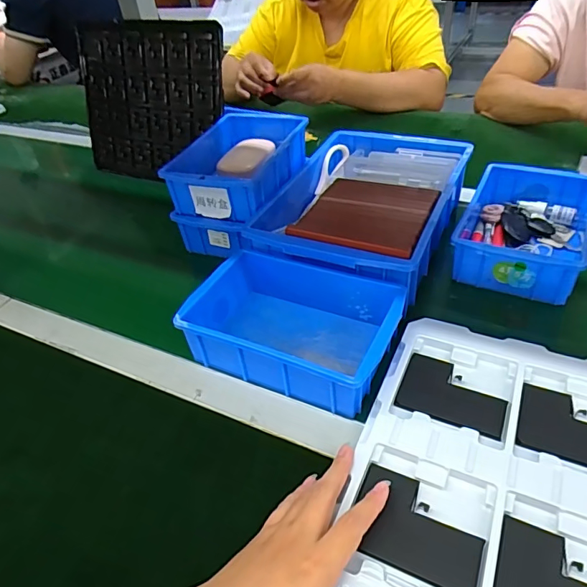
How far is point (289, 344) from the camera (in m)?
0.443
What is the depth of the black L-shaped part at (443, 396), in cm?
41.5
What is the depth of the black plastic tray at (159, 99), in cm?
79.4
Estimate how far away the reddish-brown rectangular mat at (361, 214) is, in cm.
53.6
